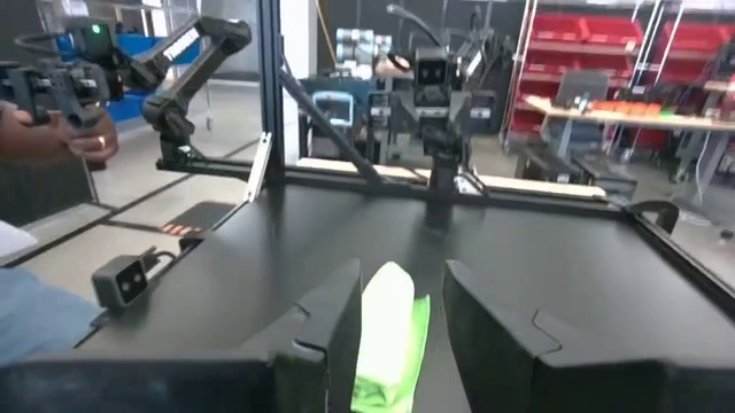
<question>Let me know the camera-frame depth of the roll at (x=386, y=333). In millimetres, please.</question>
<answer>It's 347 mm away.</answer>
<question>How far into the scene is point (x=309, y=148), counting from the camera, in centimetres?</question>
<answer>It's 246.0 cm away.</answer>
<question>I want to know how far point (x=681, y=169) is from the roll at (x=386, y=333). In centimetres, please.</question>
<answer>Close to 409.2 cm.</answer>
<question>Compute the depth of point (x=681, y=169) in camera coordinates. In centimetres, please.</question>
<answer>330.3 cm, roughly.</answer>
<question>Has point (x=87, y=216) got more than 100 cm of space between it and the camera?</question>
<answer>Yes.</answer>
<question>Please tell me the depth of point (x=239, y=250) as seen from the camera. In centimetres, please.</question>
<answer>Its depth is about 53.4 cm.</answer>
